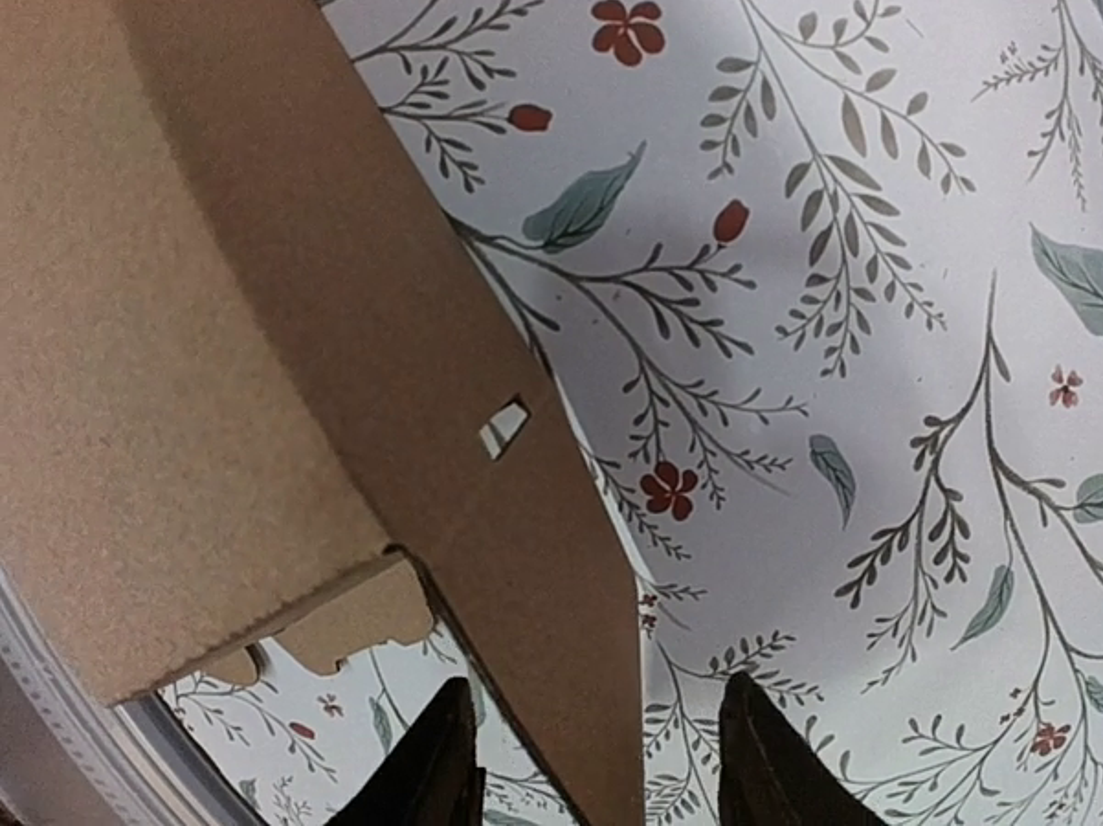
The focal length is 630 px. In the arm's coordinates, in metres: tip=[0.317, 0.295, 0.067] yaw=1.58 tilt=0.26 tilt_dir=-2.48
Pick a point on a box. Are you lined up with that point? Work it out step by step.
Box: pixel (263, 358)
Going straight down, the gripper lands at: (630, 560)
Gap right in the image ≈ -0.021 m
Gap up in the image ≈ 0.064 m
Image right, in the arm's axes = (cos(yaw), sin(yaw)) = (cos(1.58), sin(1.58)) = (-0.009, 1.000)
Image up, in the arm's axes = (-sin(yaw), cos(yaw)) = (-1.000, -0.009)
Move = gap right × image right + gap up × image up = -0.021 × (-0.009, 1.000) + 0.064 × (-1.000, -0.009) = (-0.064, -0.022) m
New position = tip + move = (0.317, 0.295) + (-0.064, -0.022) = (0.253, 0.273) m
Length of the move = √((-0.064)² + (-0.022)²) = 0.068 m
Lined up (within 0.02 m)? 0.068 ≥ 0.02, so no
